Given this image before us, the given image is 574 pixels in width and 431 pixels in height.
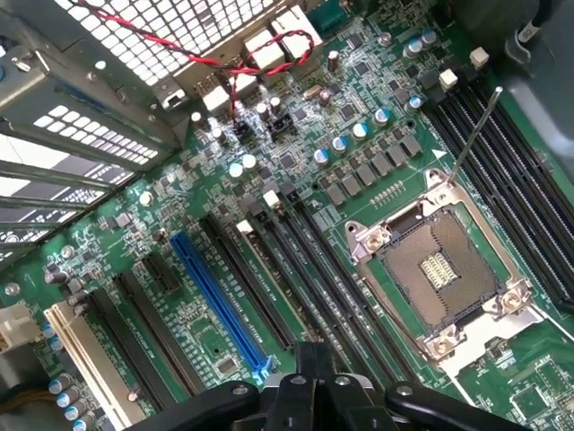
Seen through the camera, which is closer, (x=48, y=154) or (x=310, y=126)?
(x=48, y=154)

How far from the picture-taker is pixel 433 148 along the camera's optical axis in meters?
0.206

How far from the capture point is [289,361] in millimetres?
207

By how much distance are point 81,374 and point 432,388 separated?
0.209m

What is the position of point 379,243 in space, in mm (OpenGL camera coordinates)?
(53, -14, -201)

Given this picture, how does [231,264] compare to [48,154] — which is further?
[231,264]

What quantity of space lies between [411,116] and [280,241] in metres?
0.106

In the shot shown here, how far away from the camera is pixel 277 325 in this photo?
200 millimetres

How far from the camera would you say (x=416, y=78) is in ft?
0.678

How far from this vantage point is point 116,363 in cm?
21.2

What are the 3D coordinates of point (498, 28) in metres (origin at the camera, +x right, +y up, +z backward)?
(0.113, 0.102, -0.186)

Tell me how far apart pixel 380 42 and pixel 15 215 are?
0.218 meters

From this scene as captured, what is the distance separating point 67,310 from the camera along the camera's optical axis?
7.92 inches

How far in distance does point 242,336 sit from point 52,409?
0.407 feet

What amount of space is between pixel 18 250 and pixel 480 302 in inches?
10.64

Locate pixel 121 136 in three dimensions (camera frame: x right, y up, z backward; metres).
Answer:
(-0.074, 0.038, -0.158)

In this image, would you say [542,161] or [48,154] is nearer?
[48,154]

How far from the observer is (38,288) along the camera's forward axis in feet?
0.705

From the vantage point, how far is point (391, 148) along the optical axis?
0.201m

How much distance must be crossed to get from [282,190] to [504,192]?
0.126 meters

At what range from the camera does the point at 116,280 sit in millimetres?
202
